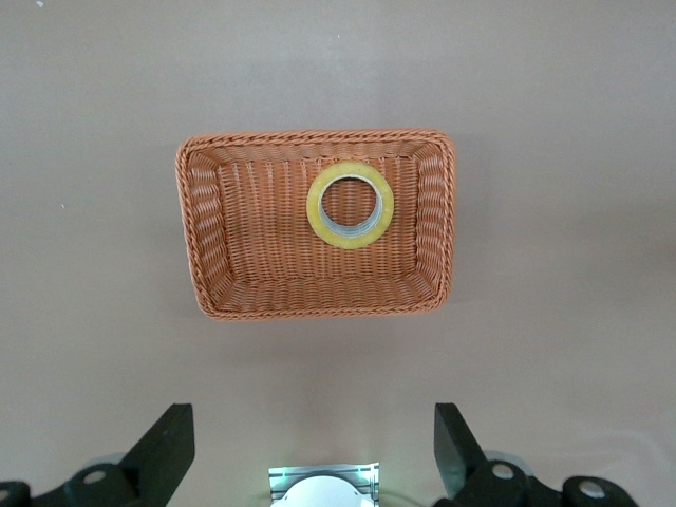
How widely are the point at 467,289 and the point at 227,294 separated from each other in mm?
358

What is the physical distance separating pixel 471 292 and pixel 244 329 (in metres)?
0.354

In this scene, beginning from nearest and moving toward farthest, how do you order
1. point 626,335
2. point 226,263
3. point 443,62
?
point 443,62, point 226,263, point 626,335

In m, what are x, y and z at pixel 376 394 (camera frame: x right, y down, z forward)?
(0.058, 0.226, 0.677)

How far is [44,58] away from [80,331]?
0.377 m

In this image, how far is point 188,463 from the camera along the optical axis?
0.471ft

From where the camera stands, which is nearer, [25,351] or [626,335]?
[25,351]

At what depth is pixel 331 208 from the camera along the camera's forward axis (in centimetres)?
57.4

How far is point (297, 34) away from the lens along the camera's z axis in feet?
1.679

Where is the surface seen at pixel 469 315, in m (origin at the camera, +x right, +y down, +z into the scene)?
(0.201, 0.090, 0.642)

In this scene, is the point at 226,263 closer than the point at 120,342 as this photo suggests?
Yes

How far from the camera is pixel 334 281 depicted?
1.976 feet

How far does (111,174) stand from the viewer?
551 millimetres

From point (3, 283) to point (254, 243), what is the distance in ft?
1.211

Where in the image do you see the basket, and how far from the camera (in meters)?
[318, 301], 0.567 meters

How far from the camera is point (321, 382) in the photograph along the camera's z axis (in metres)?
0.665

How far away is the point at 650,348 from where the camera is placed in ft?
2.223

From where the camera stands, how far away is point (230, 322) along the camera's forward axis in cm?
62.4
